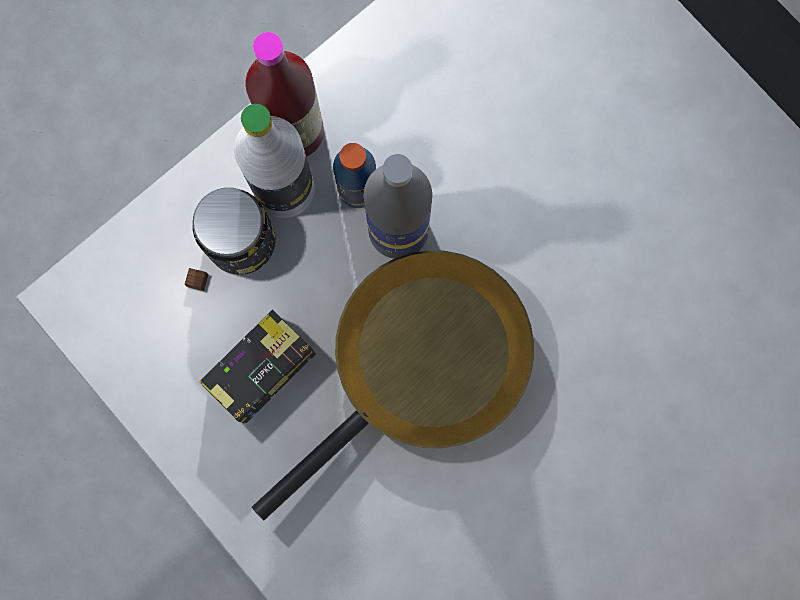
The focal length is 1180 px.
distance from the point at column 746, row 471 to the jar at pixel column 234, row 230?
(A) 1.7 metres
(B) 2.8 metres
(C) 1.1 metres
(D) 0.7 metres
(D)

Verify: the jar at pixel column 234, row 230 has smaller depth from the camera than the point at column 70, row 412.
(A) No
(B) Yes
(B)

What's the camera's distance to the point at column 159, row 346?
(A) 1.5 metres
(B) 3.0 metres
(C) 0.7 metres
(A)

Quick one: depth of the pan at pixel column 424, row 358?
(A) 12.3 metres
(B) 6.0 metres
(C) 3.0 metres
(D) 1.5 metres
(D)

